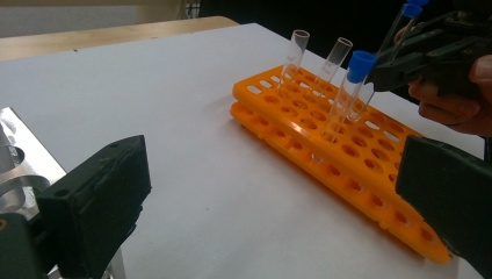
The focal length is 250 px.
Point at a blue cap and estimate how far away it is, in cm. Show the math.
Position in the image: (362, 59)
Edge pixels: (354, 83), (366, 51)
Size in the image = sqrt((366 - 354)^2 + (83 - 51)^2) = 34 px
True size: about 2.4 cm
Distance from the camera = focal length * true size / size in the image = 250 * 2.4 / 34 = 17.6 cm
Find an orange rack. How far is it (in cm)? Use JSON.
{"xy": [284, 113], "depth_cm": 25.7}
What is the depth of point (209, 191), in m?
0.217
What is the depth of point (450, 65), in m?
0.200
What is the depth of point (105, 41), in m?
0.408
